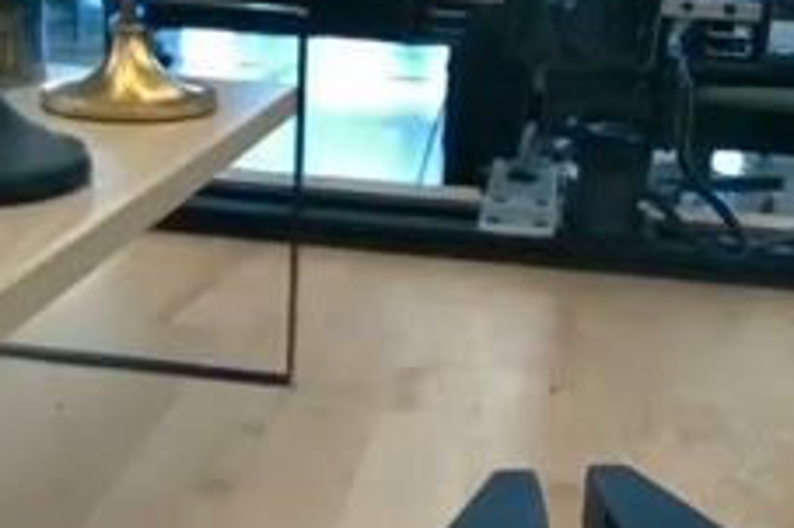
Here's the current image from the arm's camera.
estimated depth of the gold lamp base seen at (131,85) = 427 millimeters.
